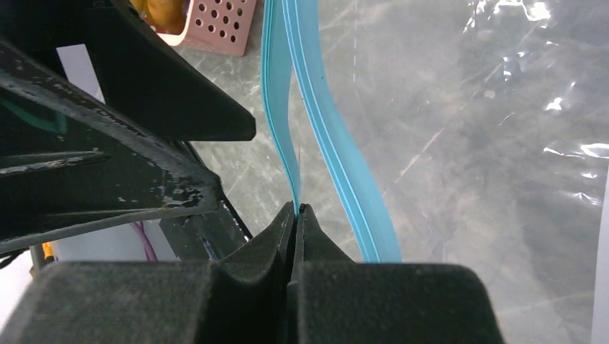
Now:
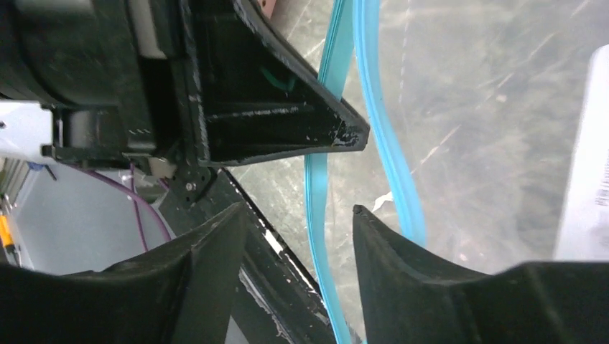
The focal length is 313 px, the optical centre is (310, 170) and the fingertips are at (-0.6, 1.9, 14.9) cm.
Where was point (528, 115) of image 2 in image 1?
[523, 111]
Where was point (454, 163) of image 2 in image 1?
[438, 171]
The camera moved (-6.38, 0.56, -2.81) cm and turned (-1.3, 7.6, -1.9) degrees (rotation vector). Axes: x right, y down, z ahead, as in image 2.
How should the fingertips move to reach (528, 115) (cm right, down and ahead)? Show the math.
Same point in image 1: (523, 111)
Lens distortion: small
Without the rotation = (523, 111) rotated by (1.3, -7.6, 1.9) degrees = (469, 114)
Shift in x = 469 - 528 = -59 px
Pixels from centre = 469 - 310 = 159 px
Depth = (focal length * move right - pixels from centre * move ahead) / shift = (313 * (-6.38) - 159 * (-2.81)) / (-59) = (-1996.94 - (-446.79)) / (-59) = -1550.15 / (-59) = 26.3 cm
Right of the camera: about 18.7 cm
Down from the camera: about -4.7 cm
Offset = (right, down, depth) - fingertips = (18.7, -4.7, 26.3) - (-0.6, 1.9, 14.9) = (19.3, -6.6, 11.4) cm
Is that point where the fingertips would close? no
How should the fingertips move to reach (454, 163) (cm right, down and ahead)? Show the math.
Same point in image 1: (438, 171)
Lens distortion: small
Without the rotation = (438, 171) rotated by (1.3, -7.6, 1.9) degrees = (392, 167)
Shift in x = 392 - 454 = -62 px
Pixels from centre = 392 - 310 = 82 px
Depth = (focal length * move right - pixels from centre * move ahead) / shift = (313 * (-6.38) - 82 * (-2.81)) / (-62) = (-1996.94 - (-230.42)) / (-62) = -1766.52 / (-62) = 28.5 cm
Right of the camera: about 13.3 cm
Down from the camera: about -0.7 cm
Offset = (right, down, depth) - fingertips = (13.3, -0.7, 28.5) - (-0.6, 1.9, 14.9) = (13.9, -2.6, 13.6) cm
Is that point where the fingertips would close? no
